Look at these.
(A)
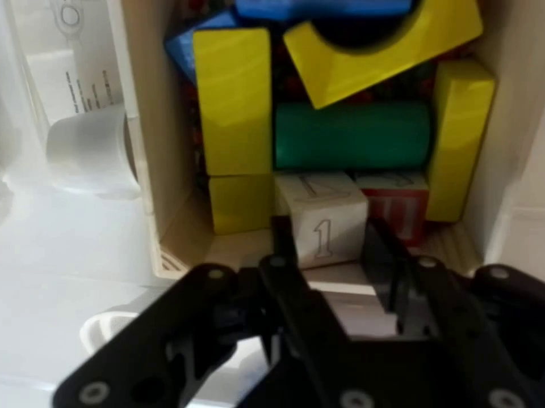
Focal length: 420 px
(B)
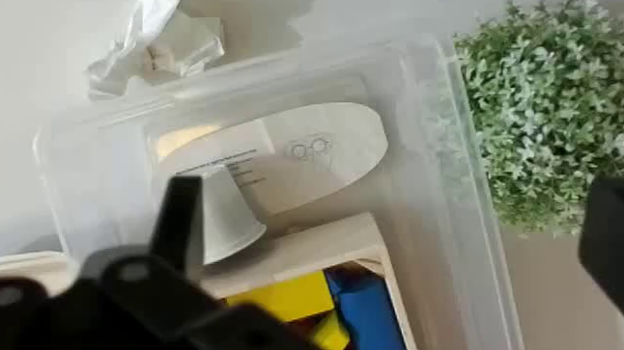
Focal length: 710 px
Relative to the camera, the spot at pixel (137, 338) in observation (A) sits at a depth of 0.091m.
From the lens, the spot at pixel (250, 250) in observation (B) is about 0.438m away.
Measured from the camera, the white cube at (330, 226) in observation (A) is 0.164m away.
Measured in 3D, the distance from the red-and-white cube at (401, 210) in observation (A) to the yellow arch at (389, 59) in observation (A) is 0.059m.
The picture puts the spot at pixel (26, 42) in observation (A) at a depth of 0.195m.
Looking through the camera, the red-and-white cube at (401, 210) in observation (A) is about 0.172m away.
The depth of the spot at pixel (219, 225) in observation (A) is 0.199m.
